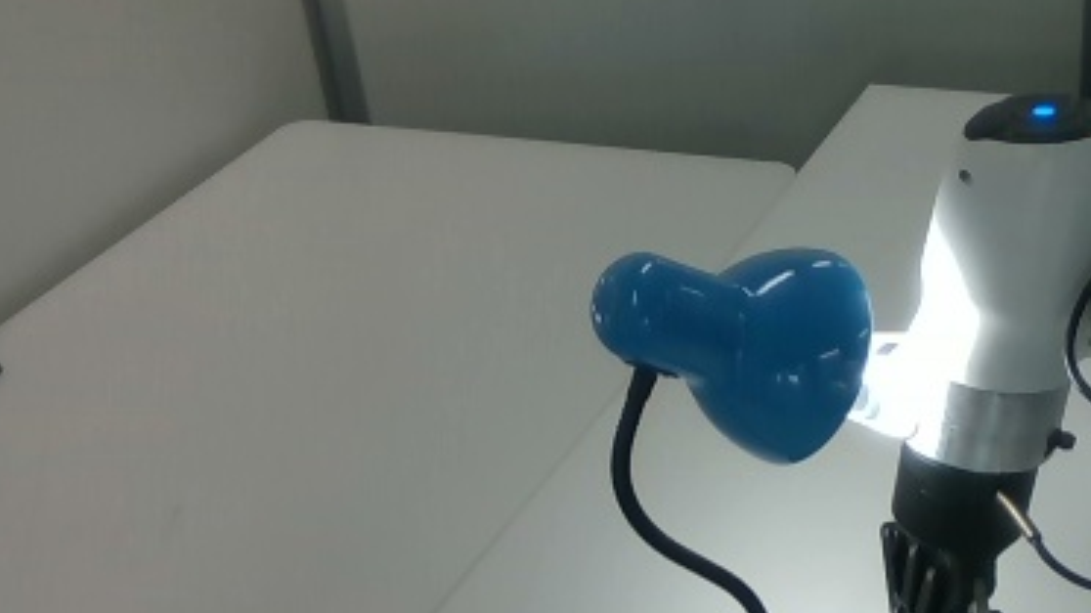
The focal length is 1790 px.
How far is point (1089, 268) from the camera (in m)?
0.864
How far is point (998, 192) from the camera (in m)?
0.835
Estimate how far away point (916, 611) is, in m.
0.999
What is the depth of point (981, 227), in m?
0.846
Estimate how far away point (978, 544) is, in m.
0.944
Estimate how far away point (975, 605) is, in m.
0.960
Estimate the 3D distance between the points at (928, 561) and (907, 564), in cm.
1.3
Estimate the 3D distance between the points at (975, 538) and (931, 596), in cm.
5.3
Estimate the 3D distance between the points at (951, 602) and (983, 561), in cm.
3.2
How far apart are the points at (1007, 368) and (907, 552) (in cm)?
15.2
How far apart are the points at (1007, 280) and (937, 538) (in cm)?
15.4
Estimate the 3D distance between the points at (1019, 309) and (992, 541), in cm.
14.0
